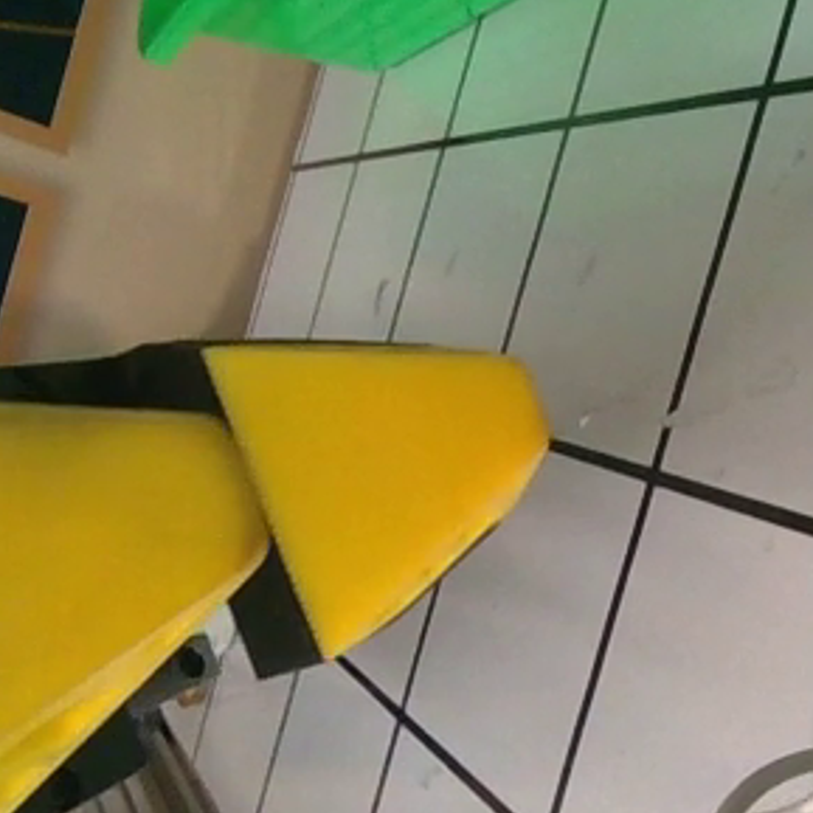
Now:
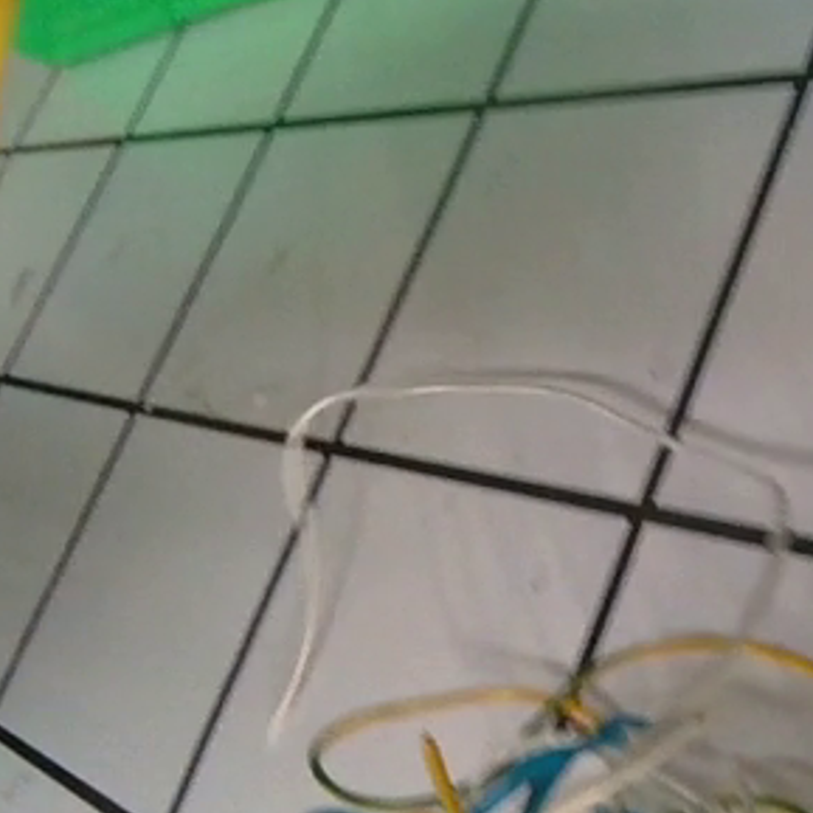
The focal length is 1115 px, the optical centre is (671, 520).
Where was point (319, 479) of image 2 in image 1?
[648, 502]
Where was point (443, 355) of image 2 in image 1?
[751, 375]
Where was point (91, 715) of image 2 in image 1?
[483, 715]
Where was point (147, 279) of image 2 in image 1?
[481, 288]
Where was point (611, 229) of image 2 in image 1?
out of view
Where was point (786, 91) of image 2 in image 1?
out of view
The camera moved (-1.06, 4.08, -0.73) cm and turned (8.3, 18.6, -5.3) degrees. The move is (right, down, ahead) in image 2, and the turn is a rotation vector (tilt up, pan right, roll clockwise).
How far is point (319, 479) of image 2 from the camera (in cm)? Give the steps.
In image 1: (648, 502)
Lens distortion: small
Corrected for the turn = (648, 502) rotated by (-8.3, -18.6, 5.3) degrees = (262, 650)
Parallax in y = 650 − 479 = 171 px
Pixels from centre = 650 − 520 = 130 px
Depth = (focal length × move down − pixels from centre × move ahead) ÷ parallax = (1115 × 4.08 − 130 × (-0.73)) ÷ 171 = (4549.2 − (-94.9)) ÷ 171 = 4644.1 ÷ 171 = 27.2 cm
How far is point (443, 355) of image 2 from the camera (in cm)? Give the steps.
In image 1: (751, 375)
Lens distortion: small
Corrected for the turn = (751, 375) rotated by (-8.3, -18.6, 5.3) degrees = (389, 528)
Parallax in y = 528 − 355 = 173 px
Pixels from centre = 528 − 520 = 8 px
Depth = (focal length × move down − pixels from centre × move ahead) ÷ parallax = (1115 × 4.08 − 8 × (-0.73)) ÷ 173 = (4549.2 − (-5.84)) ÷ 173 = 4555.04 ÷ 173 = 26.3 cm
